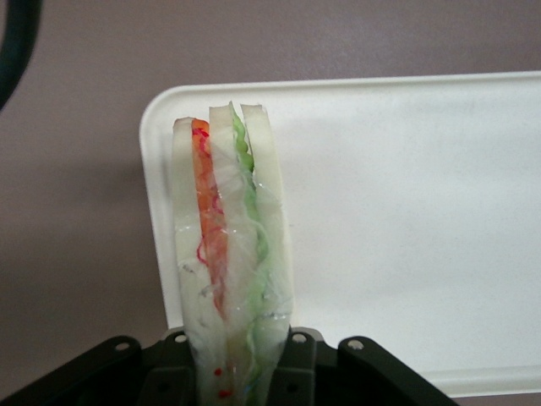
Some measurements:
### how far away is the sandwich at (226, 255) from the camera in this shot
4.4 inches

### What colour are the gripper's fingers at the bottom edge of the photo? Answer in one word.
Black

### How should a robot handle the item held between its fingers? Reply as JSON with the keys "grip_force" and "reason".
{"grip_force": "gentle", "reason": "it looks soft and could be squashed"}

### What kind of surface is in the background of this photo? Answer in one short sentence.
It is a plain, smooth, brownish-grey surface.

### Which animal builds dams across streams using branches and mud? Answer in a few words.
The beaver

